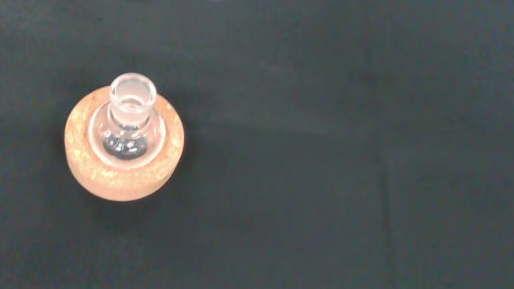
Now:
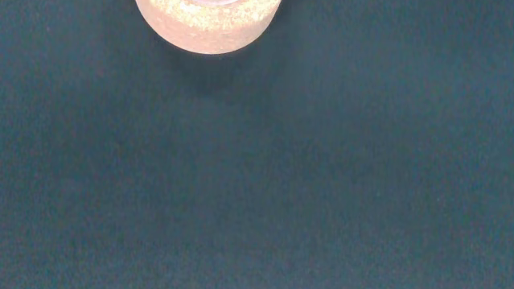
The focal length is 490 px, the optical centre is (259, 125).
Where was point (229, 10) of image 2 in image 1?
[139, 173]
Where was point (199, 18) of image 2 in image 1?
[116, 181]
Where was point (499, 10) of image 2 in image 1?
[340, 156]
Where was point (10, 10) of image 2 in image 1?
out of view
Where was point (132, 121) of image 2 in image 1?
[62, 258]
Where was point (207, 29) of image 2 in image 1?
[121, 188]
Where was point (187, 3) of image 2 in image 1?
[107, 170]
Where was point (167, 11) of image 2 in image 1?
[92, 177]
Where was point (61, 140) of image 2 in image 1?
[5, 278]
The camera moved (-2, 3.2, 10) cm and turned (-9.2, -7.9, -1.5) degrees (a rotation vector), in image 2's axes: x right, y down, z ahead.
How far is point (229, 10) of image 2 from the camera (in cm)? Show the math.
In image 1: (139, 173)
Lens distortion: small
Without the rotation = (139, 173) rotated by (9.2, 7.9, 1.5) degrees = (209, 92)
Disparity in y = 92 - 10 = 82 px
Pixels from centre = 92 - 125 = -33 px
Depth = (focal length * move down - pixels from centre * move ahead) / disparity = (490 * 3.2 - (-33) * 10) / 82 = (1568 - (-330)) / 82 = 1898 / 82 = 23.1 cm
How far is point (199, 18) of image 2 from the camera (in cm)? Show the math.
In image 1: (116, 181)
Lens distortion: small
Without the rotation = (116, 181) rotated by (9.2, 7.9, 1.5) degrees = (187, 99)
Disparity in y = 99 - 18 = 81 px
Pixels from centre = 99 - 125 = -26 px
Depth = (focal length * move down - pixels from centre * move ahead) / disparity = (490 * 3.2 - (-26) * 10) / 81 = (1568 - (-260)) / 81 = 1828 / 81 = 22.6 cm
